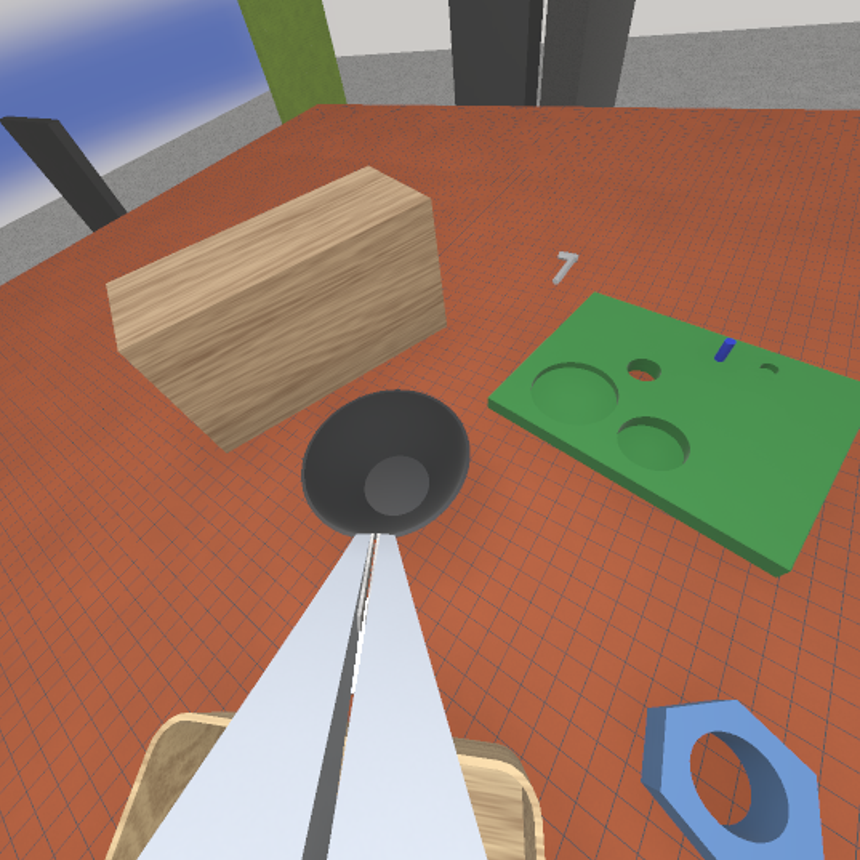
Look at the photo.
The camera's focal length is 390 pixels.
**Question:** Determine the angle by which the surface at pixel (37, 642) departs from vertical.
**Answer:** 90°

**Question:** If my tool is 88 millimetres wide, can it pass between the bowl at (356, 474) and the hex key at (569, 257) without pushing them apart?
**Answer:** yes

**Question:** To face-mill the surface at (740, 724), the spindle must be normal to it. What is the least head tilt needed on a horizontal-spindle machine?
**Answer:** 89°

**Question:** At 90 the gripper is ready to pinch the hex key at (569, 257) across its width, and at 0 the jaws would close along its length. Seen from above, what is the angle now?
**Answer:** 55°

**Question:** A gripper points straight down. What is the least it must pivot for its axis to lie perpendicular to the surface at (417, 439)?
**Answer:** 50°

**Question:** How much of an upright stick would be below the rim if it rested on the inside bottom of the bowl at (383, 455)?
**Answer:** 31 millimetres

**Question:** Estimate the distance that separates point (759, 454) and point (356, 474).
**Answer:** 198 millimetres

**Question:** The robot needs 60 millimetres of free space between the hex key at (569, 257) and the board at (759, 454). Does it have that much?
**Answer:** no

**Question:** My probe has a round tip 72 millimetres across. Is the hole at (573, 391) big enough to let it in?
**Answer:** no

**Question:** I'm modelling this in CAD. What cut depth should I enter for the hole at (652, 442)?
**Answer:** 8 millimetres

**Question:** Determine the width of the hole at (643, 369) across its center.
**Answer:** 18 millimetres

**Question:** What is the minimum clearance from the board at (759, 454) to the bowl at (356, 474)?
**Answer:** 38 millimetres

